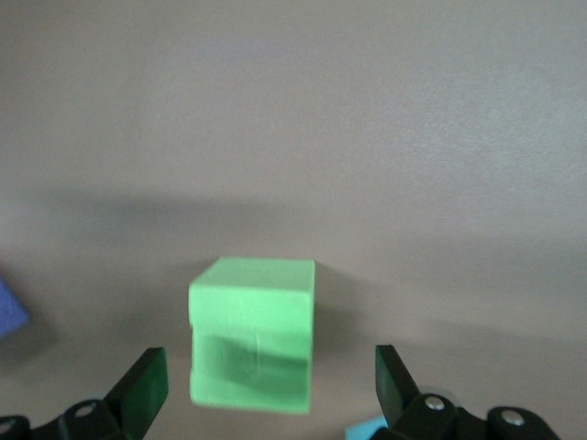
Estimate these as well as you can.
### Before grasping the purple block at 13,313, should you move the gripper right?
Nope.

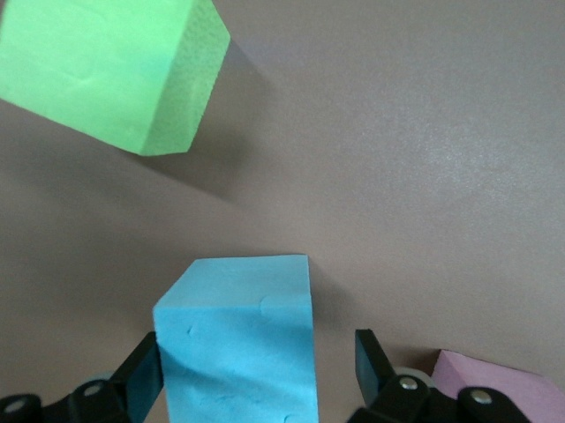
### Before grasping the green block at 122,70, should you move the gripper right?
Nope.

